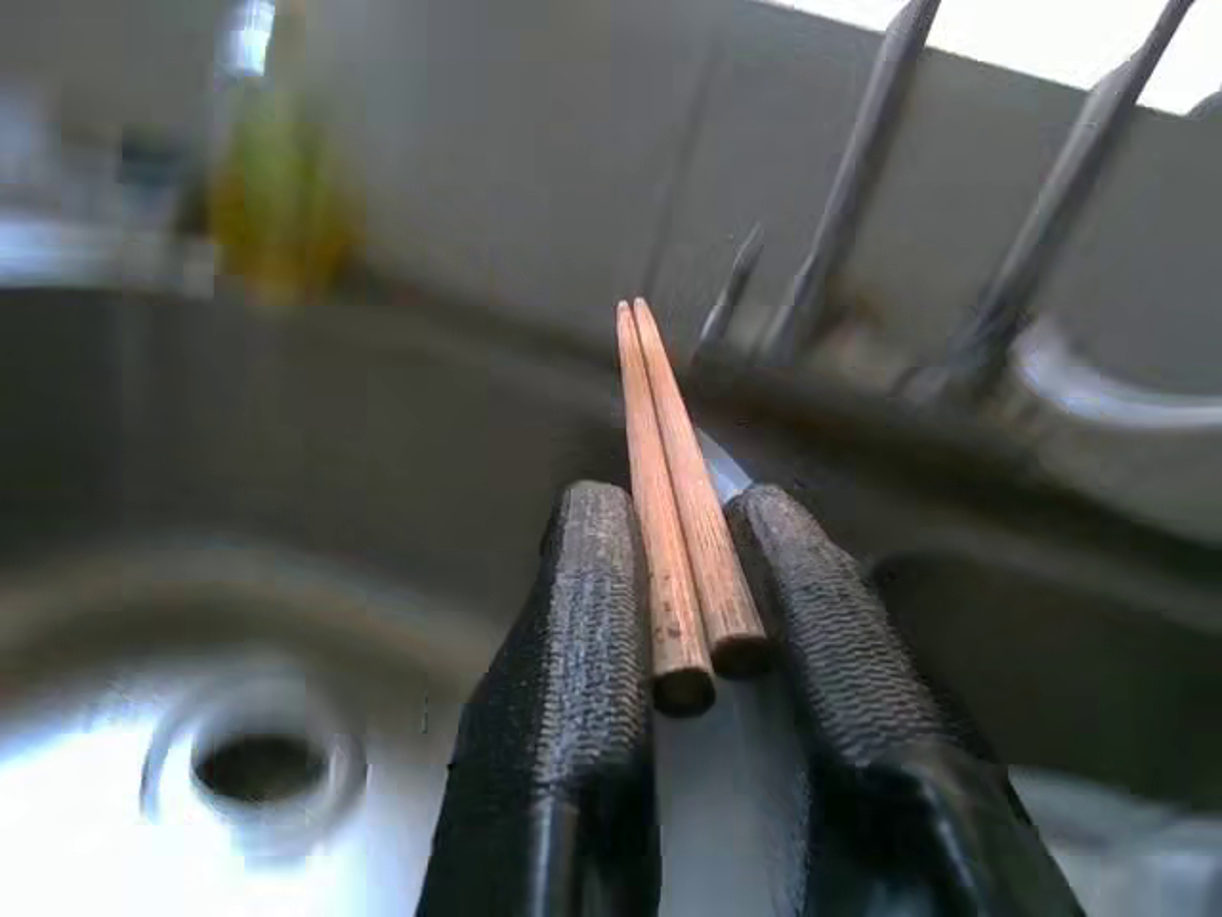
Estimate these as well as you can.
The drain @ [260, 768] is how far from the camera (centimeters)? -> Approximately 41.4 centimeters
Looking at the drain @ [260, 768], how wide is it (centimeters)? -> Approximately 3.9 centimeters
